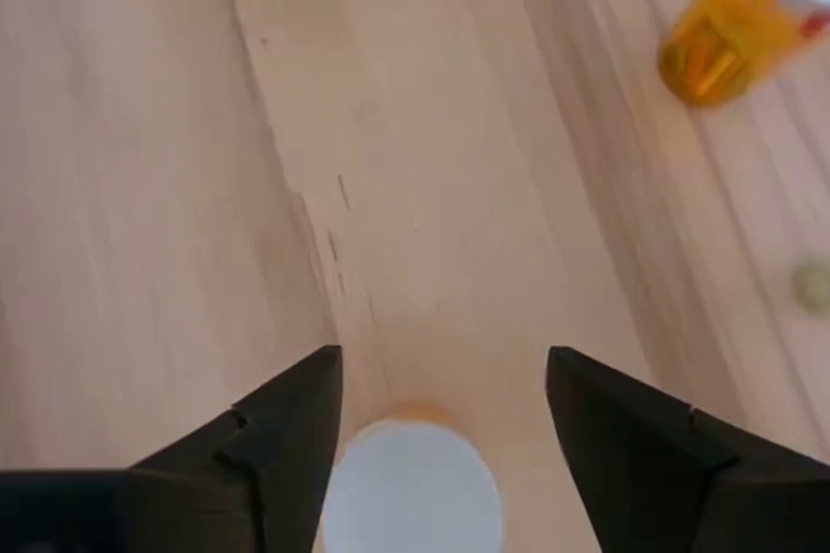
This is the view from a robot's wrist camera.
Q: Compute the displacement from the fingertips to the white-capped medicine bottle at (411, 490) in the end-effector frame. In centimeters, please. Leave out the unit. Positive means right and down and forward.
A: (-0.9, +3.8, +0.3)
